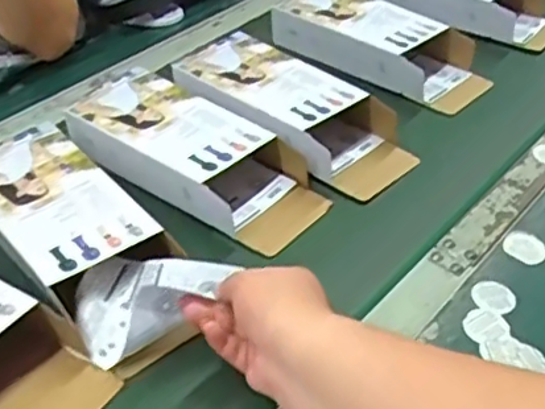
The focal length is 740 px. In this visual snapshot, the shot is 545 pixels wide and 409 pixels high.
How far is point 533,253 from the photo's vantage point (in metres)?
0.597

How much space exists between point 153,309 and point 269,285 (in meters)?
0.091

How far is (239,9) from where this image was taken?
3.047ft

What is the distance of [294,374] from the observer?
41.4 cm

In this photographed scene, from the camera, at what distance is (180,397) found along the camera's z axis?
20.06 inches

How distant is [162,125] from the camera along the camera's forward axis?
66.0cm

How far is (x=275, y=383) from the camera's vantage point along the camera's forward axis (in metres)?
0.428

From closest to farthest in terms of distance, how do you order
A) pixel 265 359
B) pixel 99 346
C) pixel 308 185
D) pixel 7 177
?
pixel 265 359 → pixel 99 346 → pixel 7 177 → pixel 308 185

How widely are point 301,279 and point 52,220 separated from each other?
0.206m

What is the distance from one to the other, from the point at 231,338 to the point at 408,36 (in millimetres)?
416

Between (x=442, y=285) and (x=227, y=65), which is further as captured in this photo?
(x=227, y=65)

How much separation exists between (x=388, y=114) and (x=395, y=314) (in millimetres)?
217

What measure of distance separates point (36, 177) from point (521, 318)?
1.306ft

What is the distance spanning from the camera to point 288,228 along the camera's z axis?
2.104 feet

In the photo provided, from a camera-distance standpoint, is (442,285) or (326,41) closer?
(442,285)

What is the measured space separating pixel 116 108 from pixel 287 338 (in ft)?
1.095

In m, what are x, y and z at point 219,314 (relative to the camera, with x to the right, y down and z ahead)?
(-0.035, 0.074, 0.492)

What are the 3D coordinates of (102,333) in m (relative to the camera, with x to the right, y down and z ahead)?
(-0.124, 0.094, 0.539)

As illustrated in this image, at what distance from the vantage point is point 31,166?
0.614 meters

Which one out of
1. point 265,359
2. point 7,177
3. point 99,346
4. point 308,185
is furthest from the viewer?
point 308,185

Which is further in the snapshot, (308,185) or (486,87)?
(486,87)

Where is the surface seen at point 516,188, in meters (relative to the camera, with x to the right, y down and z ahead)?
(0.219, -0.015, 0.655)

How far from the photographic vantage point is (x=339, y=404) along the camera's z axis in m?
0.395
